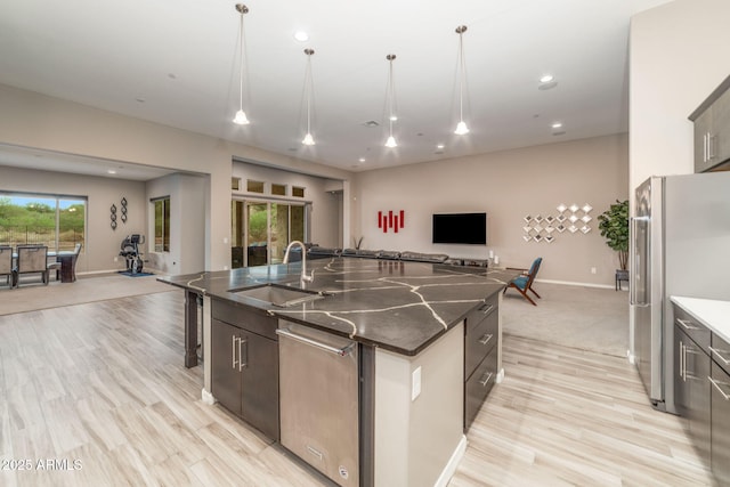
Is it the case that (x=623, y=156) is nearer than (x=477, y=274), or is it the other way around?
(x=477, y=274)

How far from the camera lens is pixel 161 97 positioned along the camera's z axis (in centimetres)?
457

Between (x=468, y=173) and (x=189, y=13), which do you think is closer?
(x=189, y=13)

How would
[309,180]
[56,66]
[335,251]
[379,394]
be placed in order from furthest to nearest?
[309,180]
[335,251]
[56,66]
[379,394]

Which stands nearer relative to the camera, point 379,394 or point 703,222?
point 379,394

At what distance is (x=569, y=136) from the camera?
6582mm

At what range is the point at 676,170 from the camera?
2.64m

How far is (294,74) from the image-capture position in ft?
13.0

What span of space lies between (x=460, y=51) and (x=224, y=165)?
5.33m

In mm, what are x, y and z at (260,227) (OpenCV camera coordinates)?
(-3039, -465, 8859)

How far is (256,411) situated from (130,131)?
18.6ft

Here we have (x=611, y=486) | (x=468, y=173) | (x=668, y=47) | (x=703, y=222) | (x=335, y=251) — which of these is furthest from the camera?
(x=468, y=173)

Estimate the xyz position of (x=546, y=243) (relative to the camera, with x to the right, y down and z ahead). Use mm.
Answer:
(4343, 0, 7262)

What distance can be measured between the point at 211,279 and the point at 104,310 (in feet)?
12.4

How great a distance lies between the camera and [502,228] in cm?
785

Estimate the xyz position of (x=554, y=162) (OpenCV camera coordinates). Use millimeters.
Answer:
(4441, -1894, 7113)

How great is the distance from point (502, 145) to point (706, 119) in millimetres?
5218

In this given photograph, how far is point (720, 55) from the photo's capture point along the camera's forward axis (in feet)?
8.30

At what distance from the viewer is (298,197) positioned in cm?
984

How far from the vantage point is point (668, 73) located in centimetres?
268

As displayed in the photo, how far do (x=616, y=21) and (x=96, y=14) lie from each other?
4.94 m

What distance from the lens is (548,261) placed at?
23.8ft

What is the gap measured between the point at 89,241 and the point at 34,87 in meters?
5.94
